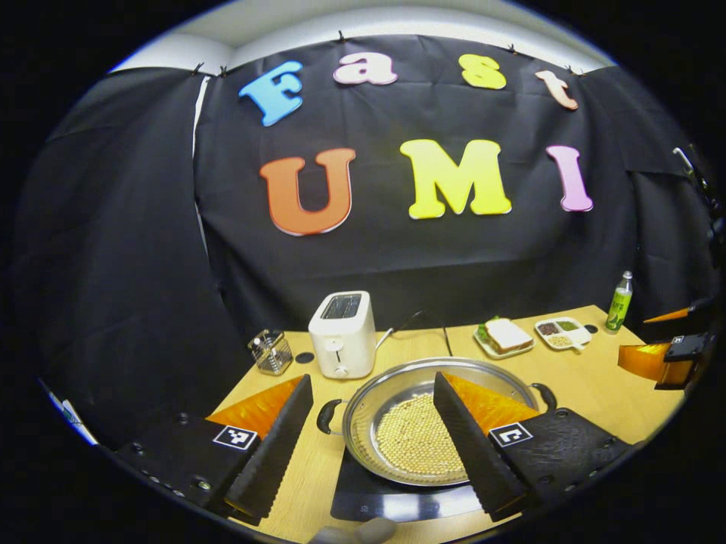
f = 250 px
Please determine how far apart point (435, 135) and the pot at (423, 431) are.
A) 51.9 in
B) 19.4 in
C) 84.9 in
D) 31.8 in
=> D
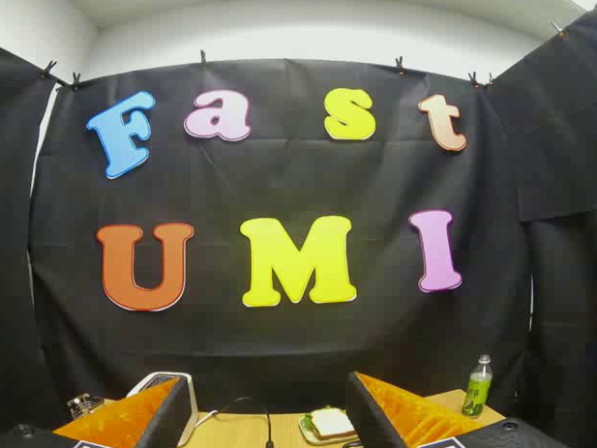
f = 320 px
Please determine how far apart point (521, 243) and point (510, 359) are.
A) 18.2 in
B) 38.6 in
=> A
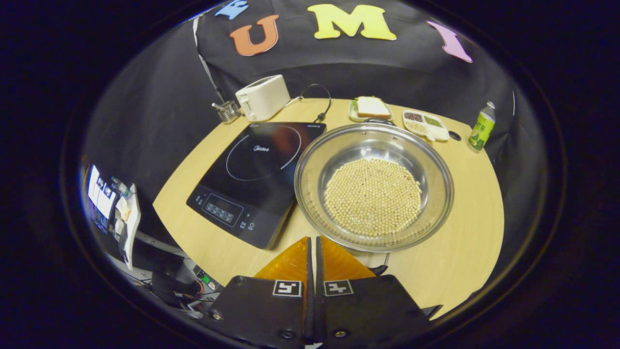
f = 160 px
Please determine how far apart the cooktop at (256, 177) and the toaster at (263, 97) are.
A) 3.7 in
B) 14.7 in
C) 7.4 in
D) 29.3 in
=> B
